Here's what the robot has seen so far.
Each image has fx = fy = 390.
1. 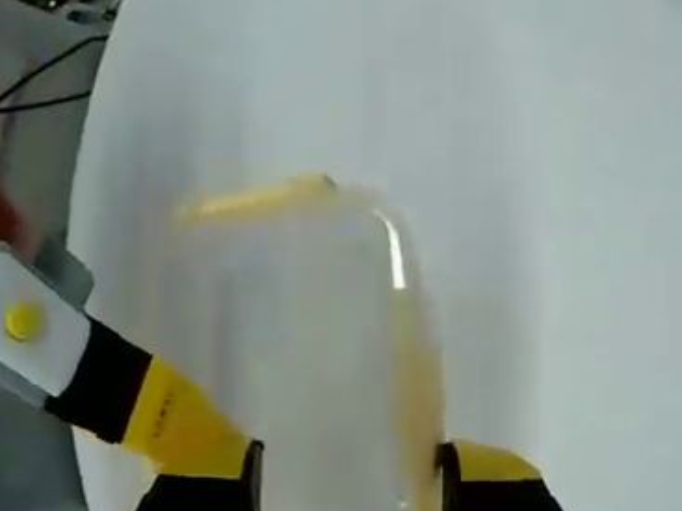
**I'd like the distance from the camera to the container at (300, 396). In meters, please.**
0.197

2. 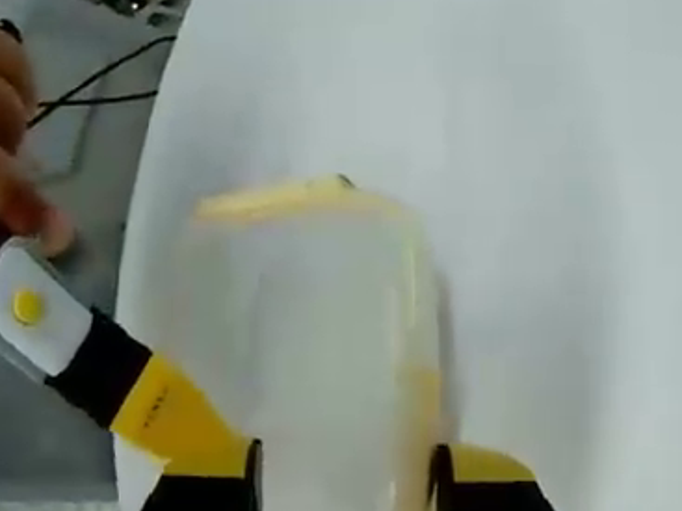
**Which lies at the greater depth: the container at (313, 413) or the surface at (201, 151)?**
surface at (201, 151)

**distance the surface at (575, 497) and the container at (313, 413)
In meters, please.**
0.139

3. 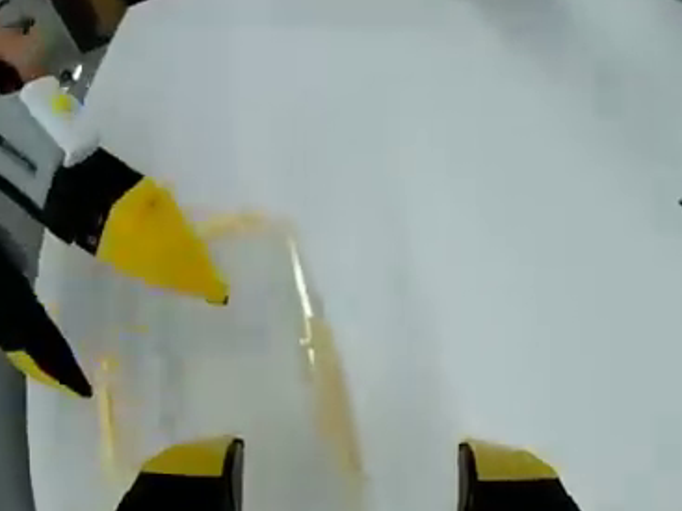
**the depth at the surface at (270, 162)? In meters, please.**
0.299

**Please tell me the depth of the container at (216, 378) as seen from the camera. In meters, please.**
0.230

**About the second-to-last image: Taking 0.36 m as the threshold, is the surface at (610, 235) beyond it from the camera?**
No.

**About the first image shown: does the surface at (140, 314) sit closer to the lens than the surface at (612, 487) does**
No.

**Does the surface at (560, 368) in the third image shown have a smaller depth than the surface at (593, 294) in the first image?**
No.

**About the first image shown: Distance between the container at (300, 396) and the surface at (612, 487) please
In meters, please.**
0.186

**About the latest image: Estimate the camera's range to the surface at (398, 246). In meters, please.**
0.262

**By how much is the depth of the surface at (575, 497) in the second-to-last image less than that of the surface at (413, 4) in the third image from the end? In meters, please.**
0.089

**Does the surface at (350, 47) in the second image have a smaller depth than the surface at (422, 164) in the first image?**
No.

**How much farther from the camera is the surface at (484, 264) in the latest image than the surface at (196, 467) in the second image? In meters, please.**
0.170

